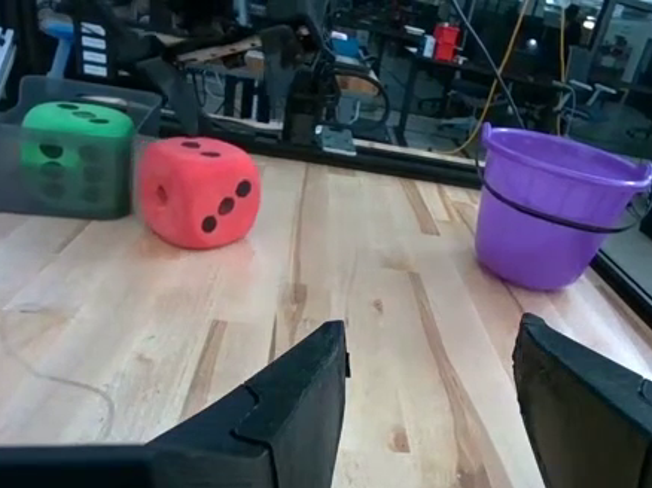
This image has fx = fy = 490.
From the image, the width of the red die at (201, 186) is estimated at 0.103 m.
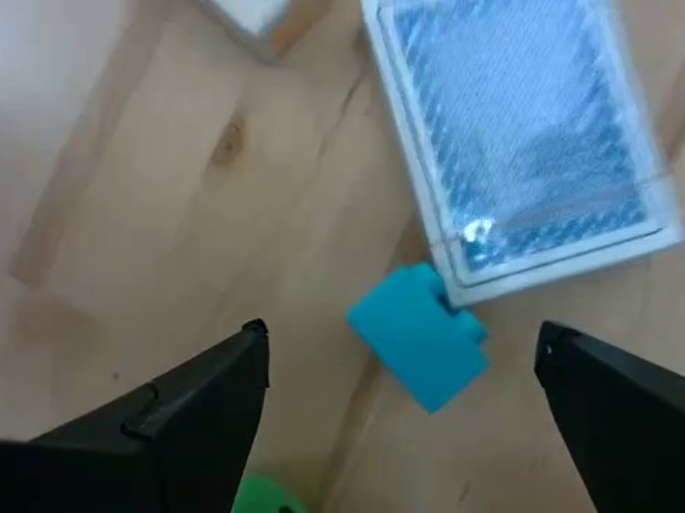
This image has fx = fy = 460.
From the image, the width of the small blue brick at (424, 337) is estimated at 0.020 m.
